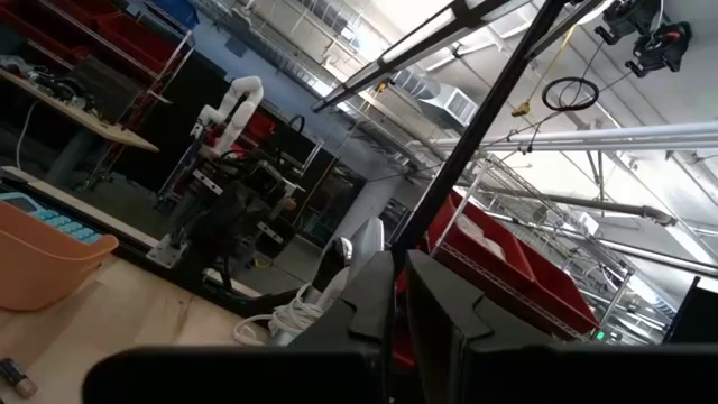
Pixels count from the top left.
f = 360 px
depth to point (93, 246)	1.7 ft
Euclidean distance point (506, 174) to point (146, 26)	11.6 ft
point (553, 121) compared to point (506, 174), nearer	point (553, 121)
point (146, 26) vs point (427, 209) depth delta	7.8 ft
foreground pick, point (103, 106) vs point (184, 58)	point (103, 106)
